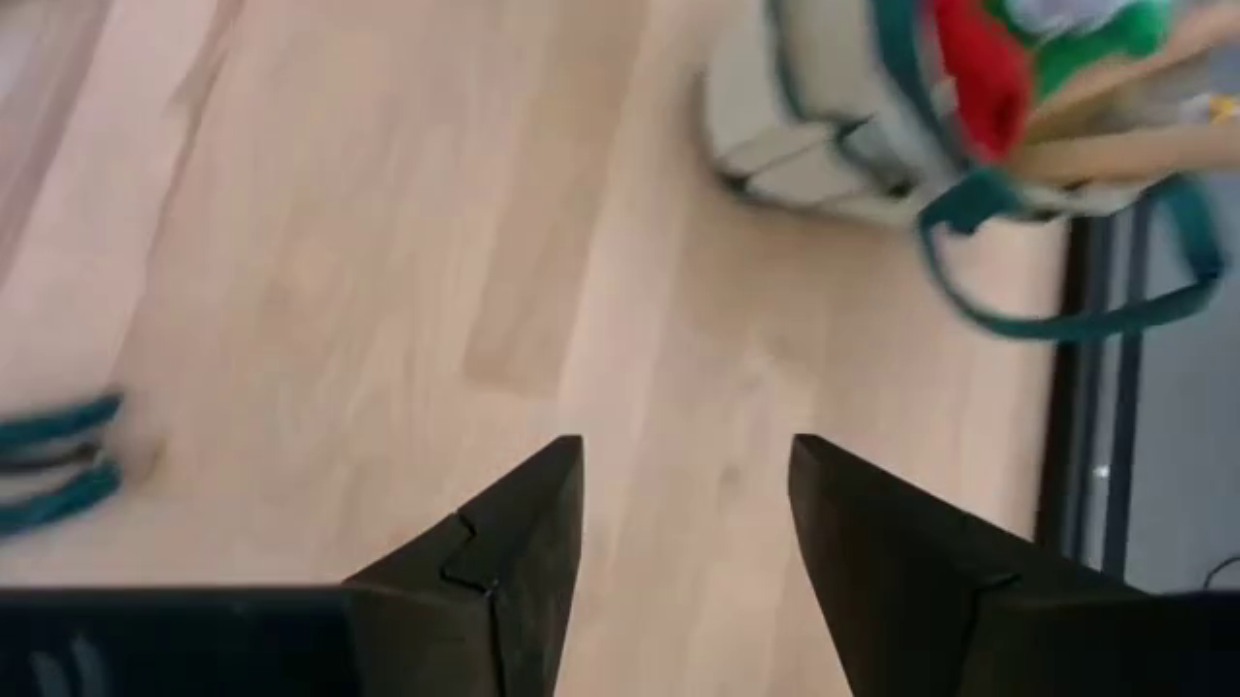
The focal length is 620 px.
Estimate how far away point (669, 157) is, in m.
0.339
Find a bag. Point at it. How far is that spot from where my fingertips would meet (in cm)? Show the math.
Where the fingertips would meet: at (684, 456), depth ~ 10.9 cm
Bag: at (834, 128), depth ~ 24.8 cm
Ahead = object depth - fingertip depth = 24.8 - 10.9 = 13.9 cm
Right of the fingertips ~ 7.4 cm
Down from the fingertips ~ -10.7 cm
Straight-line distance = sqrt(ahead**2 + right**2 + down**2) = sqrt(13.9**2 + 7.4**2 + (-10.7)**2) = 19.0 cm
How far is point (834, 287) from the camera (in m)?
0.356
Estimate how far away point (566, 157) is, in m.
0.324
